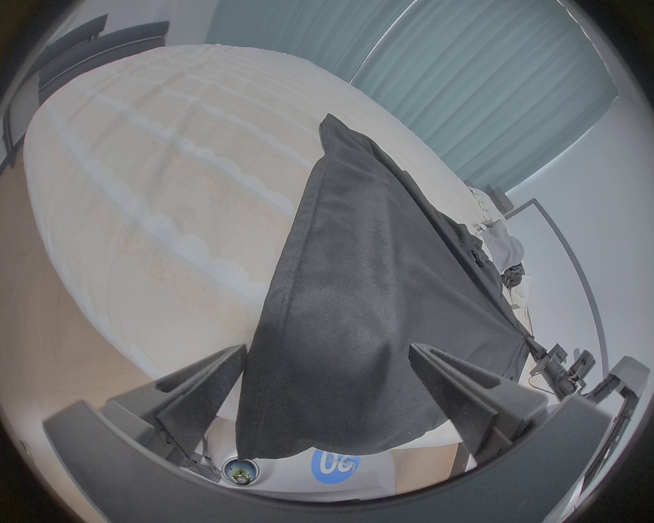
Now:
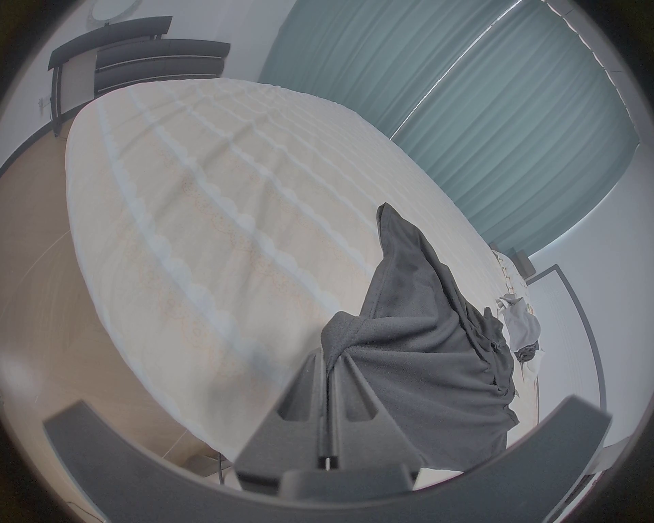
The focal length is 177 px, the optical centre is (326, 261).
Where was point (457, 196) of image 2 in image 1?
[426, 136]
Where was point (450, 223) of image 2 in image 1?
[415, 152]
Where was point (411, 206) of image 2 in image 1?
[365, 127]
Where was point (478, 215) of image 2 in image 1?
[449, 153]
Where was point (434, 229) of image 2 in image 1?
[393, 149]
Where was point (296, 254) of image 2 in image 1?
[216, 148]
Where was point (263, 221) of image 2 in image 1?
[185, 129]
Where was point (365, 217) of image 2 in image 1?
[304, 126]
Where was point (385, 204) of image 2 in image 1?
[328, 115]
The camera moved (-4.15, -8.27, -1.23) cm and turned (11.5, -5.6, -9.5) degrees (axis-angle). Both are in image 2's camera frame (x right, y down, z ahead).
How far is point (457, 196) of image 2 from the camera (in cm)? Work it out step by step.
Same point in image 1: (426, 136)
Lens distortion: too large to triangulate
Depth by eye ≈ 125.9 cm
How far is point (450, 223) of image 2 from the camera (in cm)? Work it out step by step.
Same point in image 1: (415, 152)
Lens distortion: too large to triangulate
Depth by eye ≈ 59.7 cm
